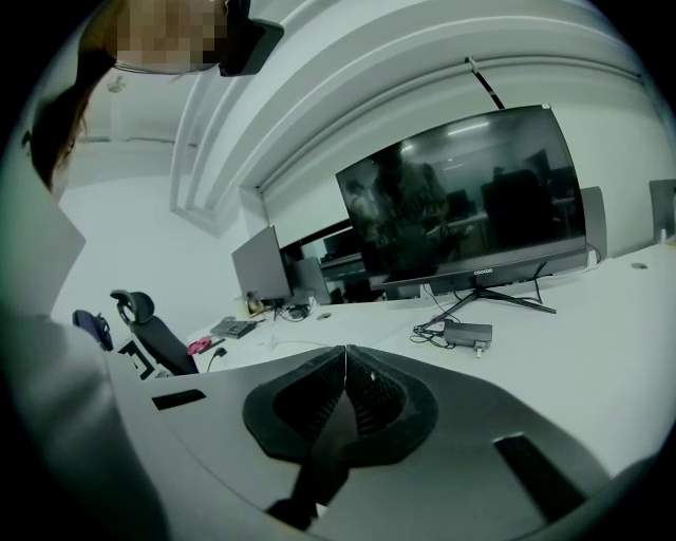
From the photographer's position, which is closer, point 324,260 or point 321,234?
point 321,234

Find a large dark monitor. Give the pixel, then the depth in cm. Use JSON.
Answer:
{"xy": [465, 201], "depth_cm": 28.1}

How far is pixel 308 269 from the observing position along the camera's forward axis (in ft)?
2.48

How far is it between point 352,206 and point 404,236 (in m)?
0.16

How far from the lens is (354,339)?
1.370 ft

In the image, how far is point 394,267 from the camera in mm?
413

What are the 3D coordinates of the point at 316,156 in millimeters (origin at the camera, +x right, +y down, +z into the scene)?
(-186, -729, 878)

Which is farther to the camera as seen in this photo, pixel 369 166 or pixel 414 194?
pixel 369 166

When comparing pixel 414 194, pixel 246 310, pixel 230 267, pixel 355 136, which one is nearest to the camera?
pixel 414 194

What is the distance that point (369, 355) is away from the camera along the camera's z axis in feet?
0.29

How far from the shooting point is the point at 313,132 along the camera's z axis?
78.8 centimetres

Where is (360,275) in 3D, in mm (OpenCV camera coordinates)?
(100, 28, 1037)

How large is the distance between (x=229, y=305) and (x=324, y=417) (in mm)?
2018

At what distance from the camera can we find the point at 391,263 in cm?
41.4

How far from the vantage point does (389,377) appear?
6.4 cm

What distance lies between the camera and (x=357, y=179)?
1.275ft

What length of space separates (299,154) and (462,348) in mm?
1271

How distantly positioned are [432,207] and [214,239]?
210.3 centimetres
